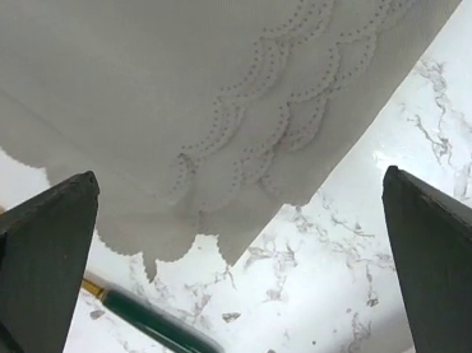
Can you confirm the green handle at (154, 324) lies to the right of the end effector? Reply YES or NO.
NO
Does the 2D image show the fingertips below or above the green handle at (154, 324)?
above
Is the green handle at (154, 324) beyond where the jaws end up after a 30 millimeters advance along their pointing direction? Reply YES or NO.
NO
